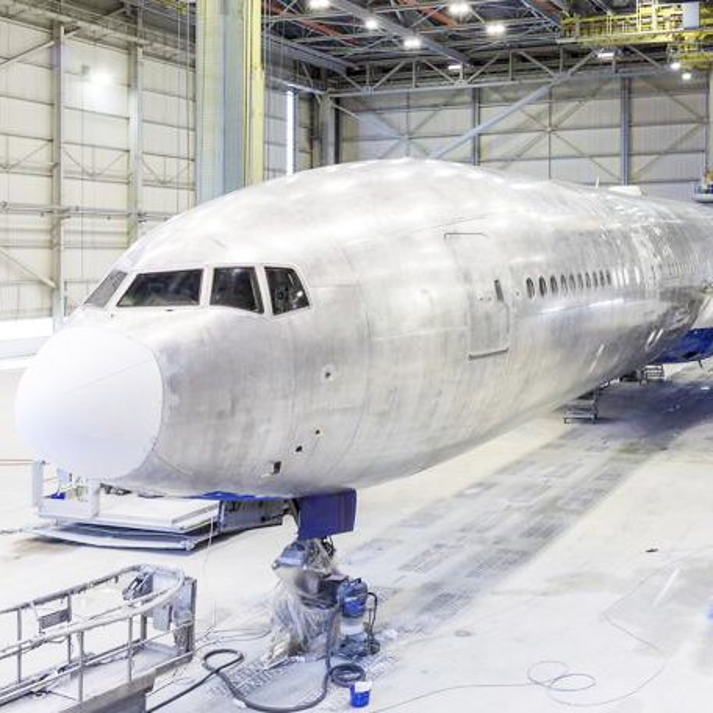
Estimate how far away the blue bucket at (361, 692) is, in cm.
882.8
